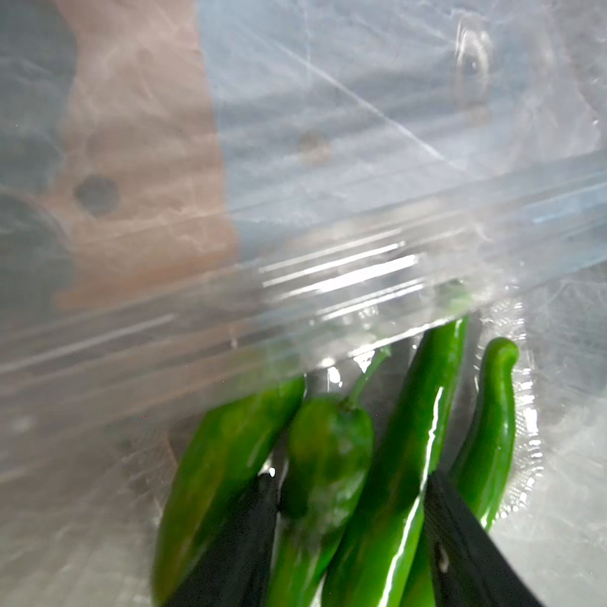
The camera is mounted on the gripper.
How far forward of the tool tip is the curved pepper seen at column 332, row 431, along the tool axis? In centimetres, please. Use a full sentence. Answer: The curved pepper seen at column 332, row 431 lies ahead of the gripper tips, along the gripper axis, by 0.6 centimetres.
